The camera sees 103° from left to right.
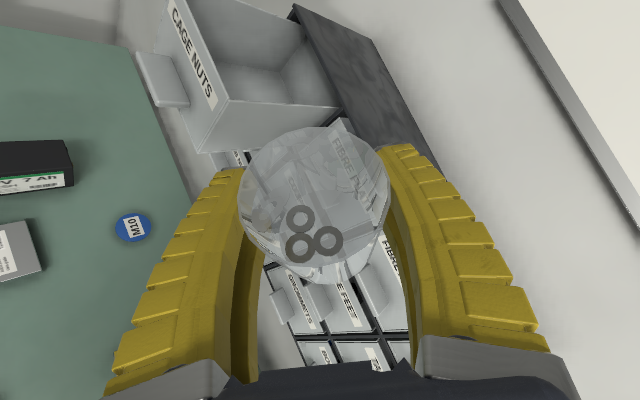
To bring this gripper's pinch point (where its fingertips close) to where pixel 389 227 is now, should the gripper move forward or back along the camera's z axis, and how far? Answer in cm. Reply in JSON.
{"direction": "back", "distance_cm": 1.8}

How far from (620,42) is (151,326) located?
333mm

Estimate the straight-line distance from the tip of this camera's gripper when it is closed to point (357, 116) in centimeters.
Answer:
10.2

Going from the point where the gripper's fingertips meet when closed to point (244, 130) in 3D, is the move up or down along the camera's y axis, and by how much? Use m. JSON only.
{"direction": "up", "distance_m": 0.047}

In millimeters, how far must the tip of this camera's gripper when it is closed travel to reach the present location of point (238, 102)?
72

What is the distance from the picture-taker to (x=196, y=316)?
0.07 meters

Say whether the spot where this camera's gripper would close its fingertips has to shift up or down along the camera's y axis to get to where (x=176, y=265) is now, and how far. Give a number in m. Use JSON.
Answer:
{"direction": "down", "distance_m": 0.025}

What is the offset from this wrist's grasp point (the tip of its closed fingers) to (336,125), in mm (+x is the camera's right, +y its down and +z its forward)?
(16, -61, 75)

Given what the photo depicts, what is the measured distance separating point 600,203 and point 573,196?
0.02 m

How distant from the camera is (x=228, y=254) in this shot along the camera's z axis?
9.3 cm

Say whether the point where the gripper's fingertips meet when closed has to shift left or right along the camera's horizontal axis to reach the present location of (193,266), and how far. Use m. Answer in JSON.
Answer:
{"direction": "left", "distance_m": 0.040}

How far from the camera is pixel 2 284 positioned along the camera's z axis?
45.5 cm

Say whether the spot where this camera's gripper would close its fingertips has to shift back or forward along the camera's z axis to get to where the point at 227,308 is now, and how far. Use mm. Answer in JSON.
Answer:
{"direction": "back", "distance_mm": 67}

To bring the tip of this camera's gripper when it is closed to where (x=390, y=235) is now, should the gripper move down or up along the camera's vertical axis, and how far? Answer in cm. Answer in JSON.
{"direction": "down", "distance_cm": 2.2}

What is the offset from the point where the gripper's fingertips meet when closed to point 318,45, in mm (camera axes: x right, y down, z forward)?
(0, -130, 74)

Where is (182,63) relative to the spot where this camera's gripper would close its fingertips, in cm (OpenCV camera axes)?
(-9.1, -8.8, 2.5)

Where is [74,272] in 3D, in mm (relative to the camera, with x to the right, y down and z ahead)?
(-502, 148, 521)

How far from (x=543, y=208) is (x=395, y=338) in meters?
0.19

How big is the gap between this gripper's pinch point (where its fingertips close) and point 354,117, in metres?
0.10

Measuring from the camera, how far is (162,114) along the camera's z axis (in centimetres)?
79.9
